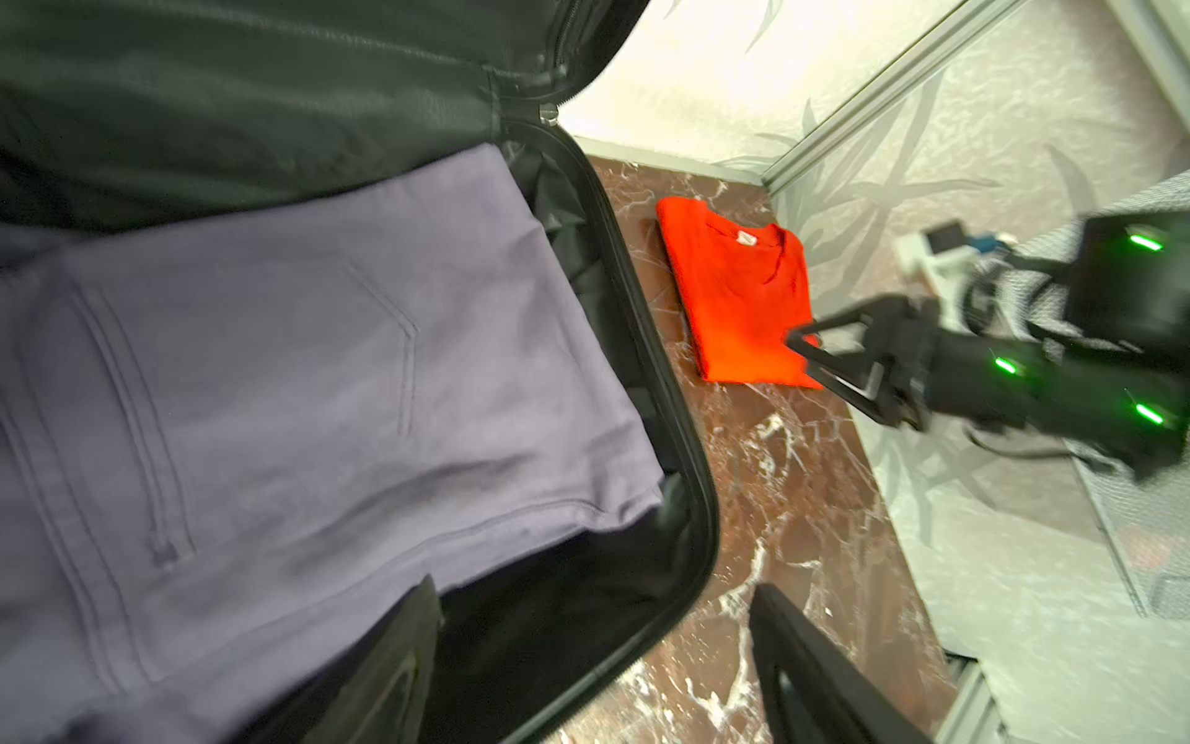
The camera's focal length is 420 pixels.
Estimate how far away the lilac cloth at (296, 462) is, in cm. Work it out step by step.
Real size ≈ 22.6 cm
Opposite edges: (237, 214), (341, 650)
Size in pixels = √((341 - 237)² + (650 - 214)²) = 448 px
Distance = focal length × real size / size in pixels = 420 × 22.6 / 448 = 21.2 cm
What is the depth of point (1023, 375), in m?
0.255
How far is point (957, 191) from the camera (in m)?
0.539
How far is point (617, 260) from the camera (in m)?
0.300
